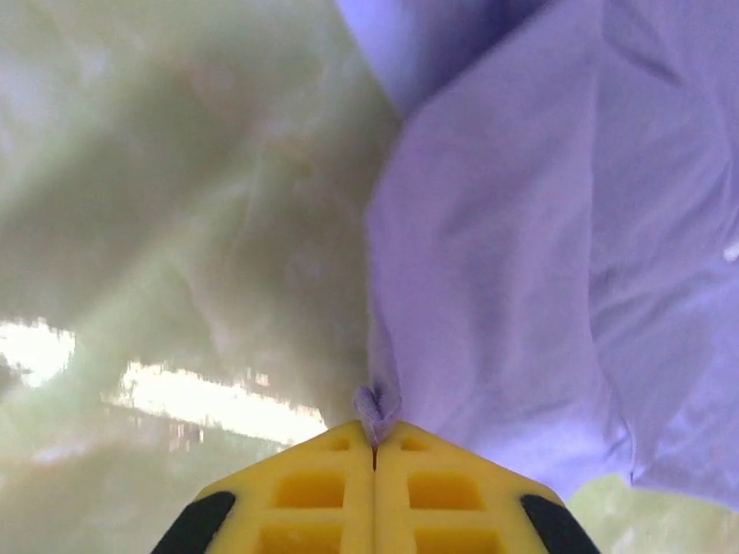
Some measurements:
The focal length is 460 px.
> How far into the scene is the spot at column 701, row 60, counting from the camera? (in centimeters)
approximately 17.5 cm
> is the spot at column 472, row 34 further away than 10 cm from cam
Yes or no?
yes
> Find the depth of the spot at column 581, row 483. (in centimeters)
approximately 20.8 cm
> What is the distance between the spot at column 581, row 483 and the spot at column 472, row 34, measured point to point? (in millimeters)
approximately 196 mm
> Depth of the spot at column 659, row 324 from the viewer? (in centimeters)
approximately 20.4 cm
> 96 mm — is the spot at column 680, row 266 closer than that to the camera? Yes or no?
no
